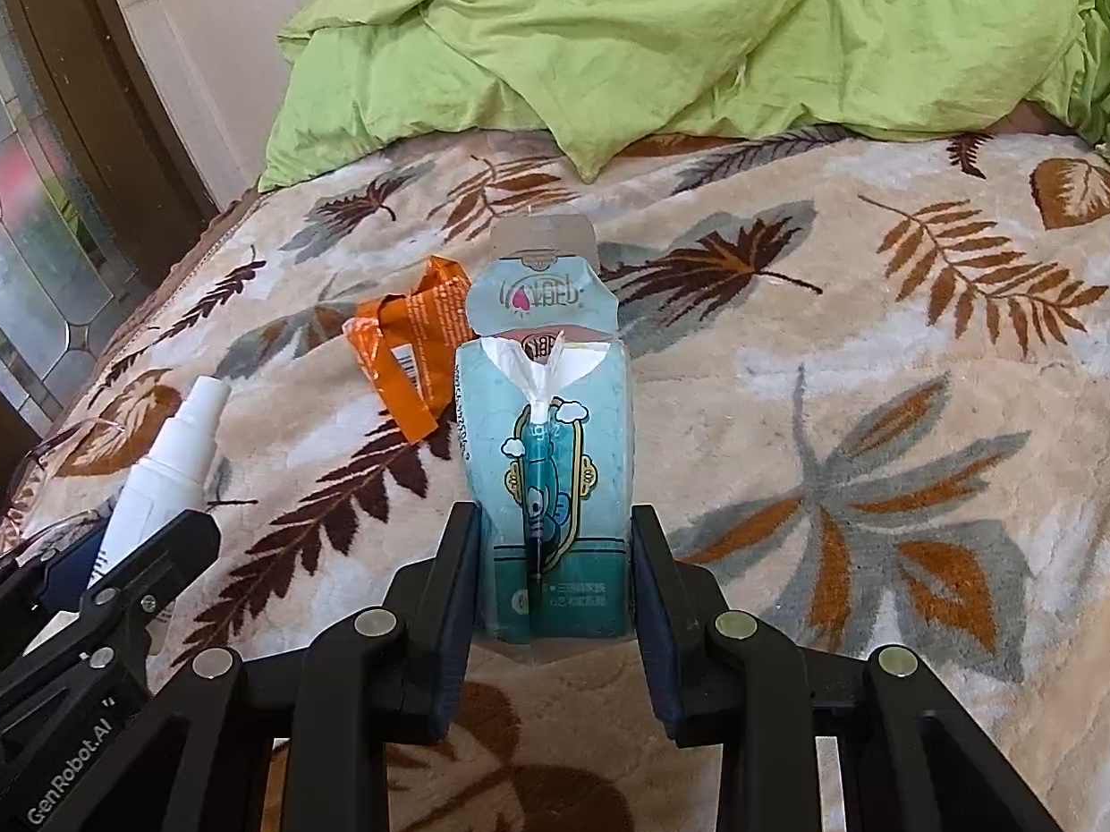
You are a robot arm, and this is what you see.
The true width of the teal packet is 4 centimetres.
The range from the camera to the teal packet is 11 centimetres.
